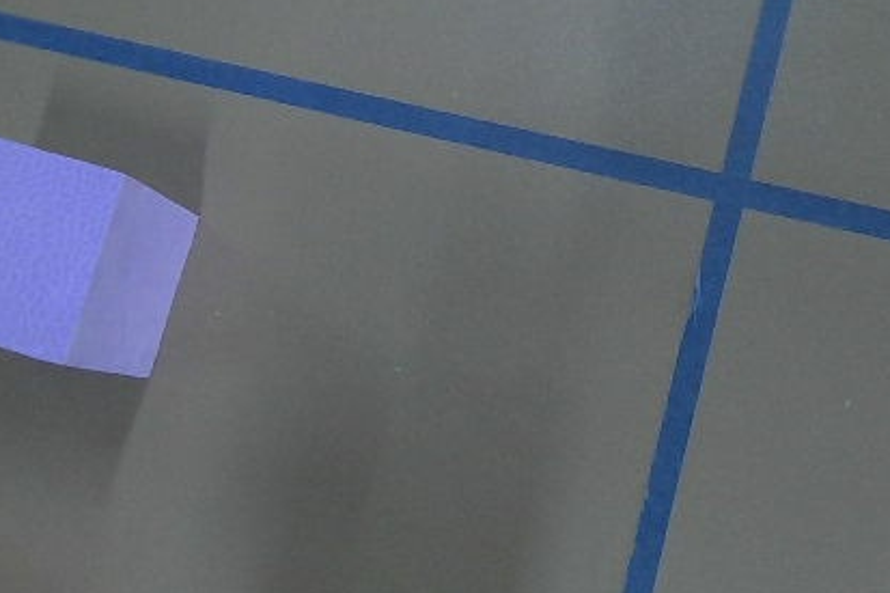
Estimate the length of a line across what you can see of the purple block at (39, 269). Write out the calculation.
Actual span ~ 5.9 cm
Edges: (15, 349), (73, 159)
Apparent span = sqrt((73 - 15)**2 + (349 - 159)**2) = 199 px
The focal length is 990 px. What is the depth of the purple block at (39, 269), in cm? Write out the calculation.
Depth = focal length * actual span / apparent span = 990 * 5.9 / 199 = 29.4 cm
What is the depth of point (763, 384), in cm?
33.9
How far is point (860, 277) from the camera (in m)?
0.340
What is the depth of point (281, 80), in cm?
36.1
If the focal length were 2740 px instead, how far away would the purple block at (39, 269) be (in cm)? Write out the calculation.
Depth = focal length * actual span / apparent span = 2740 * 5.9 / 199 = 81.2 cm
